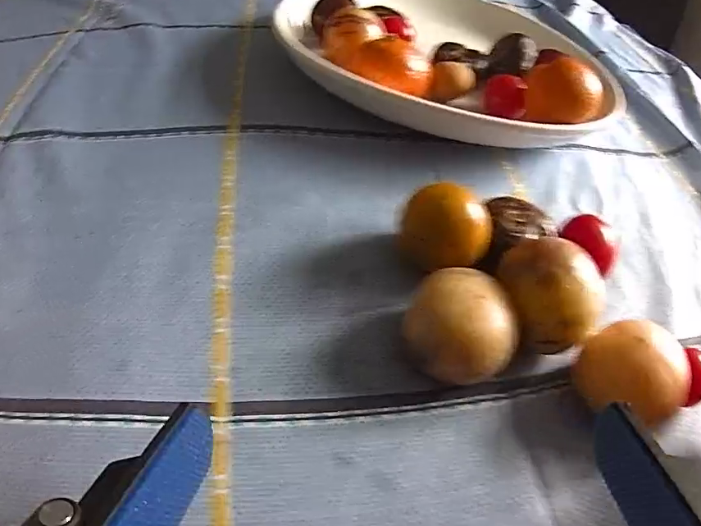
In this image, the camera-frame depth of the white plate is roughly 16.5 inches.
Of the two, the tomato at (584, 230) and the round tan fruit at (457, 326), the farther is the tomato.
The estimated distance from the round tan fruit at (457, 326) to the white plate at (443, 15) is 14.1 inches.
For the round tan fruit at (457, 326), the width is 1.5 inches.
